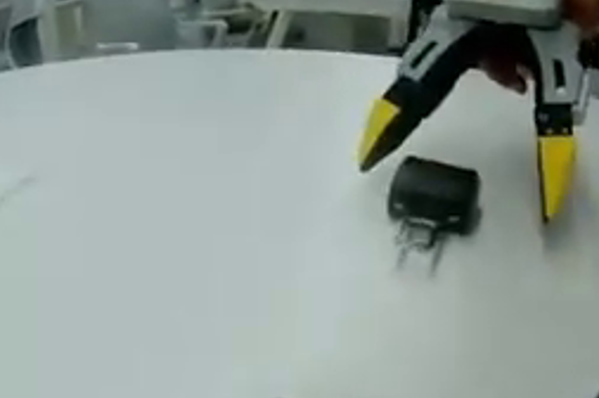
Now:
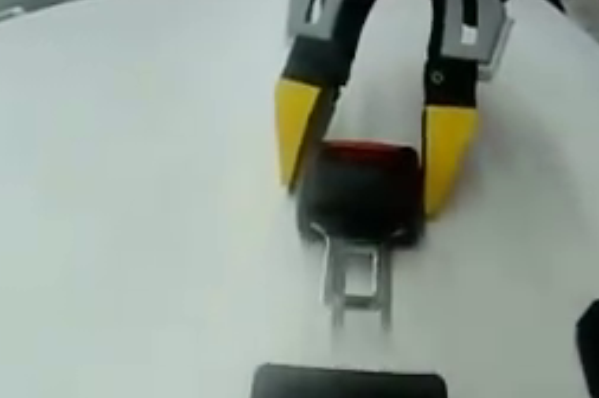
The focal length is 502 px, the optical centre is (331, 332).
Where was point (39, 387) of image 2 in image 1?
[99, 374]
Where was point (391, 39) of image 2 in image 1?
[474, 131]
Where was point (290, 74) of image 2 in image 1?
moved
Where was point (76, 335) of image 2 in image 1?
[142, 339]
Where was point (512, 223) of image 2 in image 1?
[550, 310]
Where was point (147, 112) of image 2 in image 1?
[240, 164]
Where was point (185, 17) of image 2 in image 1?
[289, 84]
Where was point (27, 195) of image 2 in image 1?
[120, 215]
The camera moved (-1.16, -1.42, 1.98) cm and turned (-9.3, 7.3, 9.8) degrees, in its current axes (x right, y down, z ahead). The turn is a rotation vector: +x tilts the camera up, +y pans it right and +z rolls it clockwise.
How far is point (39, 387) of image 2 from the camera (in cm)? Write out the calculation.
Same point in image 1: (99, 374)
Lens distortion: too large to triangulate
Depth ≈ 15.6 cm
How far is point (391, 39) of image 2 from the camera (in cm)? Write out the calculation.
Same point in image 1: (474, 131)
Lens distortion: too large to triangulate
Depth ≈ 36.4 cm
